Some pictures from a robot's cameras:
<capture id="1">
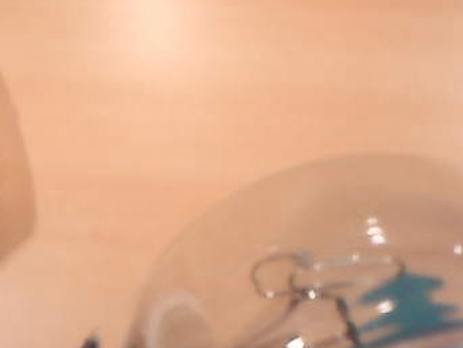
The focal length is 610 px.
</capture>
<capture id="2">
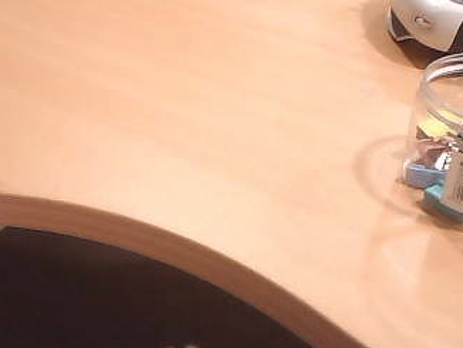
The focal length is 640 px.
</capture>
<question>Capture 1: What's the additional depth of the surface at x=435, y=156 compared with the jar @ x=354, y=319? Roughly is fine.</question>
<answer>About 52 millimetres.</answer>
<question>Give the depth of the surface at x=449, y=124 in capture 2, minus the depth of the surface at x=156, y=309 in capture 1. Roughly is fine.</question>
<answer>81 millimetres.</answer>
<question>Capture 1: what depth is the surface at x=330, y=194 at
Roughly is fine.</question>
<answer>About 296 millimetres.</answer>
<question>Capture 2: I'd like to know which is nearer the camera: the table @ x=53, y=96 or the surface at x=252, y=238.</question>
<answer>The surface at x=252, y=238.</answer>
